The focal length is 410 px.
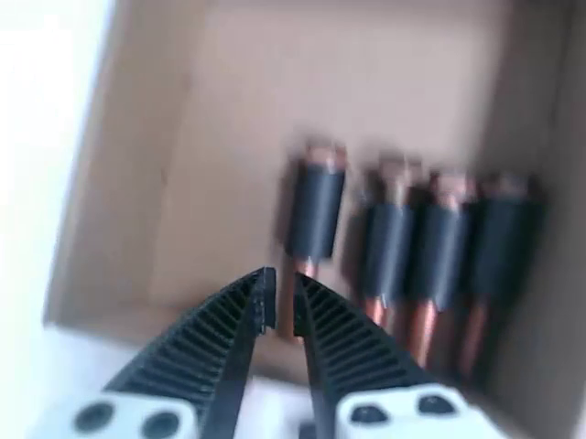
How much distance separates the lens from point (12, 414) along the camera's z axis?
0.574 ft

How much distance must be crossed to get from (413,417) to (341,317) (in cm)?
4.0

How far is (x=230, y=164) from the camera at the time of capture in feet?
0.545

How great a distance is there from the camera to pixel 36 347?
17.7 cm

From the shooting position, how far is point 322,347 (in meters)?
0.098

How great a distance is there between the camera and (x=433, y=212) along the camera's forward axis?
5.71 inches

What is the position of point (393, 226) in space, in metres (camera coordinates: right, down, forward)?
(0.033, 0.002, 0.147)

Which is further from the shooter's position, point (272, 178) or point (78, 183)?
point (272, 178)

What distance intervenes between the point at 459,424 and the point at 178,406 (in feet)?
0.158

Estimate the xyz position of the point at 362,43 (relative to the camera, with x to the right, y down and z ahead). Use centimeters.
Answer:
(2.4, -6.8, 16.0)

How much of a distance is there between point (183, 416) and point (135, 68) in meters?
0.117

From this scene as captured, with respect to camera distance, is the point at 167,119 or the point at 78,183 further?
the point at 167,119

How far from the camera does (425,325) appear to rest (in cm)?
14.6

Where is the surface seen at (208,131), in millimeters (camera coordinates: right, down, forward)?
(-37, -36, 168)

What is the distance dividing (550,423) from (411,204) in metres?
0.079

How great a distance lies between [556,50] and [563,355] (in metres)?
0.107

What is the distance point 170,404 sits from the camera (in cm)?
7.4

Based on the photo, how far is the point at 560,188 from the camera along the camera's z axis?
13.2 centimetres

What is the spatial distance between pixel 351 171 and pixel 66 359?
5.61 inches

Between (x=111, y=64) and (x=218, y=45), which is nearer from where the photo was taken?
(x=111, y=64)

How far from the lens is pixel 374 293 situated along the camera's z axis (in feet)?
0.487
